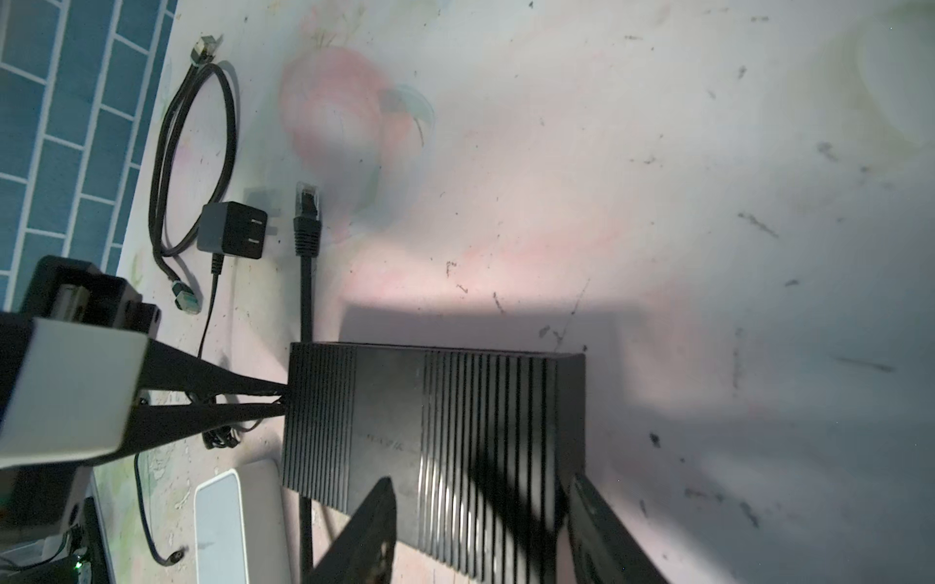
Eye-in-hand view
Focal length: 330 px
Question: Calculate the end-effector-frame translation, excluding approach, that aligns the gripper with the wall adapter. Use metres. A rough figure will do.
Answer: 0.17 m to the left; 0.03 m up

Question: How much space is there between your fingertips and the small white box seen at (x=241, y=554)? Use metres. A rough figure will do.
Answer: around 0.19 m

